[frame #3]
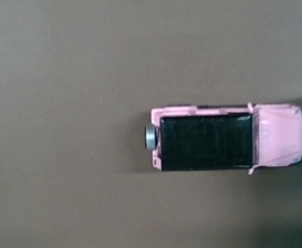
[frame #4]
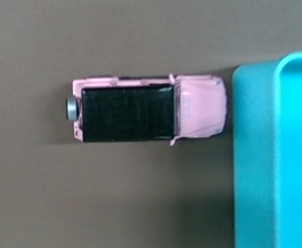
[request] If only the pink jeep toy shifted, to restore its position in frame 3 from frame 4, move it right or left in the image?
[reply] right
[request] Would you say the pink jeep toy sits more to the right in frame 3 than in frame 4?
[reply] yes
